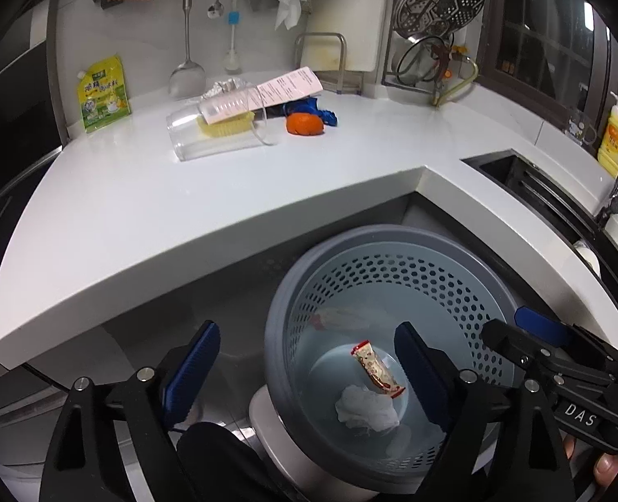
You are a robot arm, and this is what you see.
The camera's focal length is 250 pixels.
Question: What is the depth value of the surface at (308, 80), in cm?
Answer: 32.2 cm

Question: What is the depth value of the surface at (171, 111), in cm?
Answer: 39.7 cm

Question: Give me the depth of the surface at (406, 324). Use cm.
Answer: 10.4 cm

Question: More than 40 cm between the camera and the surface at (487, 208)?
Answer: no

